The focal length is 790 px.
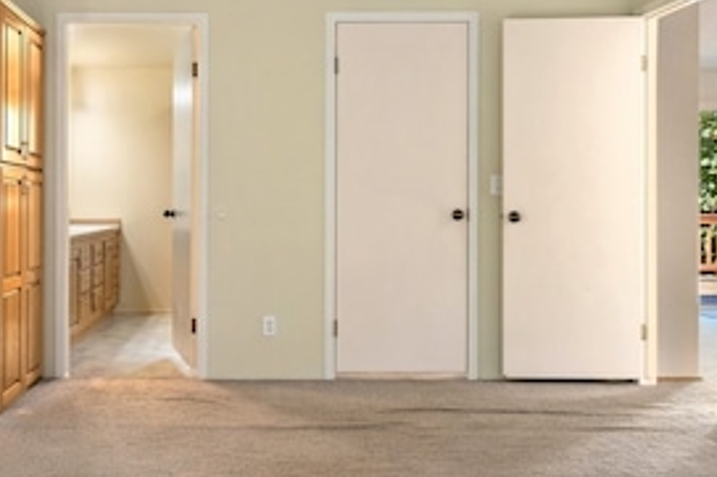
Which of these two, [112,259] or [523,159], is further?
[112,259]

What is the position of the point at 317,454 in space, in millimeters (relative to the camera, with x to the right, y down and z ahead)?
(-172, 841, 3088)

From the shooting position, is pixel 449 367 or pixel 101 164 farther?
pixel 101 164

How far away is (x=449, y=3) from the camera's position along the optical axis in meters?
4.60

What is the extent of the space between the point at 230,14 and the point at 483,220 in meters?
1.85

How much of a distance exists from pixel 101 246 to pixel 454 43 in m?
3.74

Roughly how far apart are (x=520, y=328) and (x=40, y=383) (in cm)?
266

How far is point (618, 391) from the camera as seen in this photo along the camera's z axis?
4362 millimetres

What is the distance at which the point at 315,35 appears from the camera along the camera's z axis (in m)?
4.50

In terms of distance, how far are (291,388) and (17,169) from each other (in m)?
1.80

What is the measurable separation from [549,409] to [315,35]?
2358 mm

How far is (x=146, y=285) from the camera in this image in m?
7.67

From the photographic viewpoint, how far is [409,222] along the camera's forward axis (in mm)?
4581

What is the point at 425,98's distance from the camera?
15.1 feet

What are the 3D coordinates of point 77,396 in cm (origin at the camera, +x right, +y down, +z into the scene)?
(-144, 80, 390)

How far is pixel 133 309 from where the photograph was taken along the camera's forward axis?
7620 mm

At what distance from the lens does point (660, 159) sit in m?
4.63

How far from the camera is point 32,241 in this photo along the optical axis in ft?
13.3

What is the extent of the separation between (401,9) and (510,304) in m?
1.77

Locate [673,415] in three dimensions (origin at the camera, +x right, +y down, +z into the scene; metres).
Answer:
(1.45, 0.83, 3.91)

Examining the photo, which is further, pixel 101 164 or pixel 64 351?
pixel 101 164
